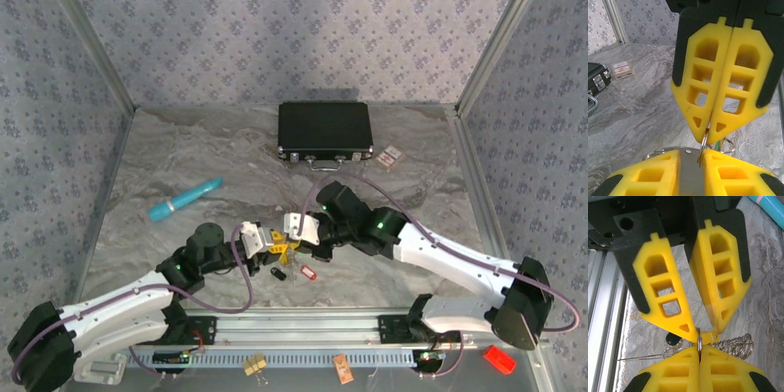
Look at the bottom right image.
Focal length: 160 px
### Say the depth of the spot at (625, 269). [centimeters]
8cm

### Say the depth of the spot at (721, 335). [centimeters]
27cm

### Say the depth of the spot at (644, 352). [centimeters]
26cm

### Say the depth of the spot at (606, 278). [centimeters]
30cm

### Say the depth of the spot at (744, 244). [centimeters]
9cm

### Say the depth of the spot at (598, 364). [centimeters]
25cm

